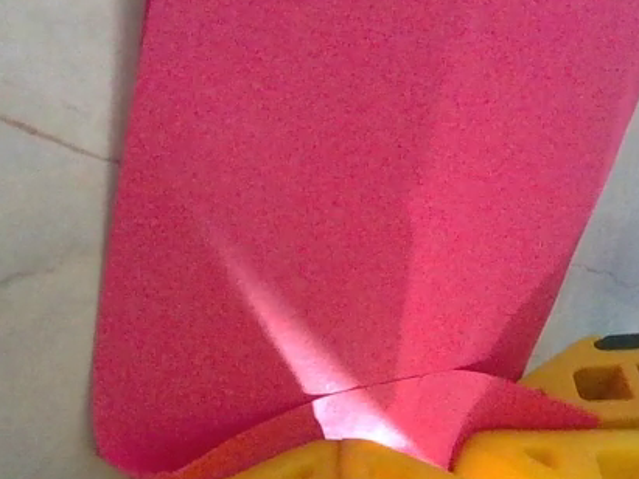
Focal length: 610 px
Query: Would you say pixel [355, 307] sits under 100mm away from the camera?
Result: Yep.
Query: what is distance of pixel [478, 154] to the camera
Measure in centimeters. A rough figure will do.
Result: 9cm.
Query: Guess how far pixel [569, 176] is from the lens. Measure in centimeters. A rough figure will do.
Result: 11cm.
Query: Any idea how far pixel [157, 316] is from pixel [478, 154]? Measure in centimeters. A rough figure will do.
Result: 5cm.
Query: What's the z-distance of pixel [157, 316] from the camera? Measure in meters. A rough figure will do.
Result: 0.06m.
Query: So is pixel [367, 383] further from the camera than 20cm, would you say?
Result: Nope.
